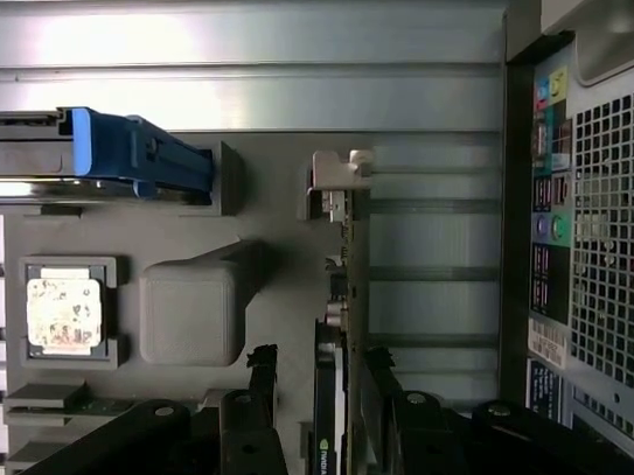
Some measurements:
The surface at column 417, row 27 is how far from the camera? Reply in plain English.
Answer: Maybe 26.3 cm.
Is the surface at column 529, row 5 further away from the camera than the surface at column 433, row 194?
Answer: no
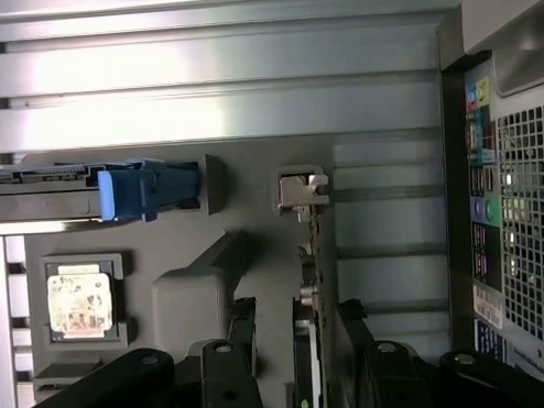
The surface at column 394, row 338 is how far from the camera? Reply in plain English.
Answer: Maybe 30.2 cm.
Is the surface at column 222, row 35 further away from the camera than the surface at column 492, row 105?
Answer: yes
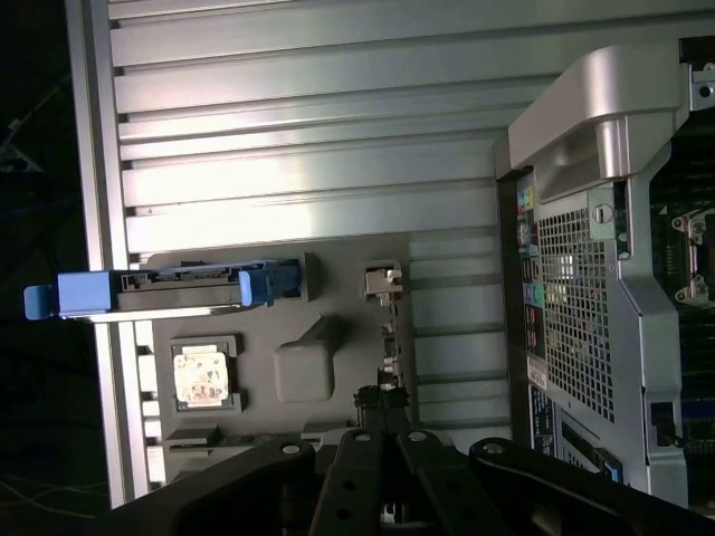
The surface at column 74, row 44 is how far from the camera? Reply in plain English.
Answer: Maybe 37.6 cm.
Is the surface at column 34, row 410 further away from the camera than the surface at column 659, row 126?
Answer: yes
